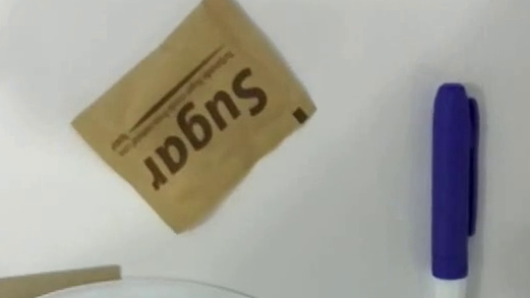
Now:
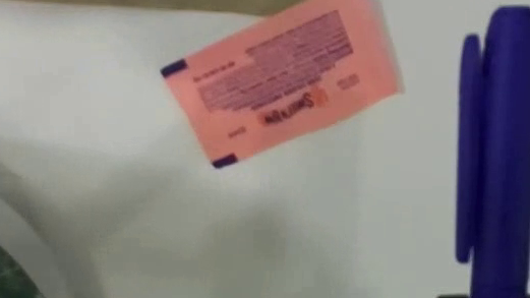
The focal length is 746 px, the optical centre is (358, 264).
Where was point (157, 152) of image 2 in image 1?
out of view
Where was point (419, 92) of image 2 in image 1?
out of view
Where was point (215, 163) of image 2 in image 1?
out of view
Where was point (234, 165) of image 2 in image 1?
out of view
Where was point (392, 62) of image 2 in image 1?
out of view
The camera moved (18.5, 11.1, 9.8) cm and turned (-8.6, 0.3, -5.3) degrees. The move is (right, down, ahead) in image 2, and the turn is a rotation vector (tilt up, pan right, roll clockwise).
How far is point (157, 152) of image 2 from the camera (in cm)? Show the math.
Same point in image 1: out of view, so can't triangulate
Depth by eye ~ 22.5 cm
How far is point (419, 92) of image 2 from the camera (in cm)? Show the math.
Same point in image 1: out of view, so can't triangulate
Depth by eye ~ 22.4 cm
